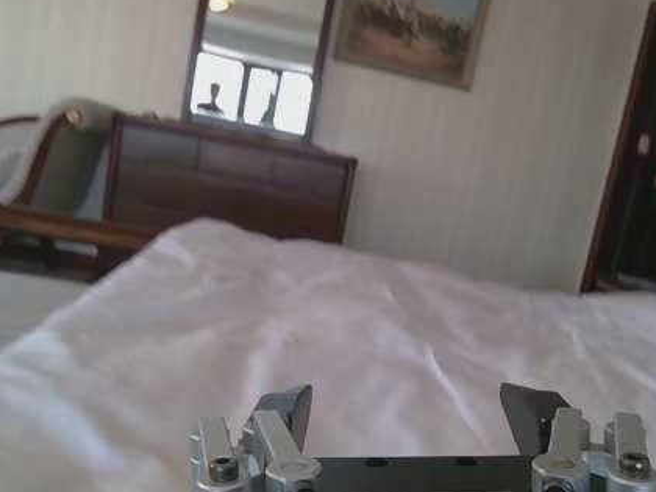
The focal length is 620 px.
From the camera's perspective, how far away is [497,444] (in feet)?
1.757

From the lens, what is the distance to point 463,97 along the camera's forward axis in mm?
3432

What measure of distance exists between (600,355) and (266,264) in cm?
61.8

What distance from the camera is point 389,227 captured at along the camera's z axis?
351.0cm

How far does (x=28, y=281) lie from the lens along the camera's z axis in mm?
1406

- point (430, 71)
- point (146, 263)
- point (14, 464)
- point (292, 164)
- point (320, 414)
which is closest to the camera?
point (14, 464)

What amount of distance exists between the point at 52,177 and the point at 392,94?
1.761m

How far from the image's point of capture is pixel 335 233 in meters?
3.025

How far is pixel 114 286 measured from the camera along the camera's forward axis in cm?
81.6

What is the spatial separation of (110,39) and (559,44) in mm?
2431

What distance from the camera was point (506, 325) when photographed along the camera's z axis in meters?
1.070

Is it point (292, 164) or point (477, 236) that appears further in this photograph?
point (477, 236)

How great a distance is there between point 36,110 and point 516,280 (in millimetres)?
2787

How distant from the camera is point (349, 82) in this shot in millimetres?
3388

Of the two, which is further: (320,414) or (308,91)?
(308,91)

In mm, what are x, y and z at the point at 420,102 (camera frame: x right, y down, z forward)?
(519, -797, 3424)

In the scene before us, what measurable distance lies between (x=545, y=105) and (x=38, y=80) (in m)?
2.729

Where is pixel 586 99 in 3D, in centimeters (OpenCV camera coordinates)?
(149.1, -84.8, 346.8)

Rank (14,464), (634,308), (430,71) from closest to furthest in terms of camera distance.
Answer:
(14,464)
(634,308)
(430,71)

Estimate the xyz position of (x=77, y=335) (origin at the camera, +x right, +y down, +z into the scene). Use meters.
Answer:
(-0.241, 0.087, 0.612)

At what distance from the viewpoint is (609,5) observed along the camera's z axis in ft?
11.169

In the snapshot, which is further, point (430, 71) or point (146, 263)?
point (430, 71)

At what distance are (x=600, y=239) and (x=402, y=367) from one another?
3137 millimetres
